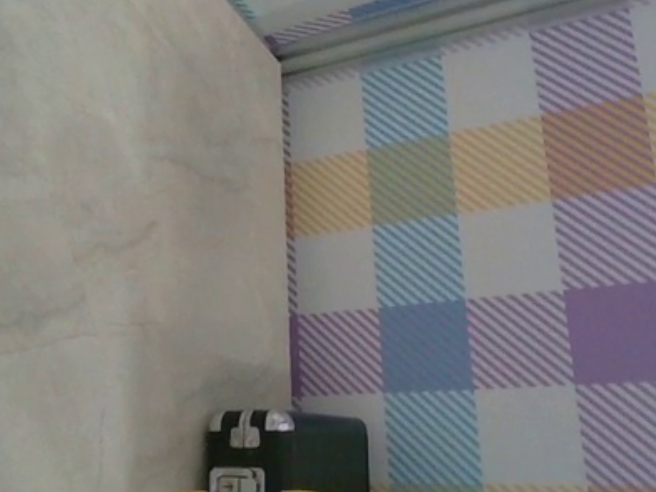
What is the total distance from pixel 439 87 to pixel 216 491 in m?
0.48

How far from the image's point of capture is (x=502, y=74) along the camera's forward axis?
2.316ft

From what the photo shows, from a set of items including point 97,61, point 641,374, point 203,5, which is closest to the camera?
point 97,61

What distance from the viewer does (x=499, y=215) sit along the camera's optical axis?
67.8cm

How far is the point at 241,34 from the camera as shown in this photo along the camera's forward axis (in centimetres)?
63.3

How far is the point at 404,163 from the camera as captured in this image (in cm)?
72.1

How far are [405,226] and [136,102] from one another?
347mm

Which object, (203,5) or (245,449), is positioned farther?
(203,5)

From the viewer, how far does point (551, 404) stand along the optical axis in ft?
2.05

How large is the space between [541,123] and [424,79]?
13.0cm

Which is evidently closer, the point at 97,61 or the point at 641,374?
the point at 97,61

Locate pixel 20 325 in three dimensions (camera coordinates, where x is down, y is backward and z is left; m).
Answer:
(0.039, -0.310, 0.153)

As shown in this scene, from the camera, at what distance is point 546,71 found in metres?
0.69

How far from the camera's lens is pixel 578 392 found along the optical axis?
2.036 ft

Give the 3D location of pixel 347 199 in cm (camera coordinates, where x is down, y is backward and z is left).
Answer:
(-5.0, -73.2, -1.9)

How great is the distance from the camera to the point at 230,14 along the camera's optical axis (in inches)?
24.10

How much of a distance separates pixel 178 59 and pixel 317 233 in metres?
0.28

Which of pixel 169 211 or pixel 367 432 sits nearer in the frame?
pixel 169 211

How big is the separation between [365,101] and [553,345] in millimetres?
323

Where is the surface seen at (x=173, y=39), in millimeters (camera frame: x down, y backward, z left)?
(-159, -501, 119)

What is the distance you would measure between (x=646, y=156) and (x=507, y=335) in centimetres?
20.6

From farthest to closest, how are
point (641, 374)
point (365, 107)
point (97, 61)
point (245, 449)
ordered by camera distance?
point (365, 107), point (641, 374), point (245, 449), point (97, 61)

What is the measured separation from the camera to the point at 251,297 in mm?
577
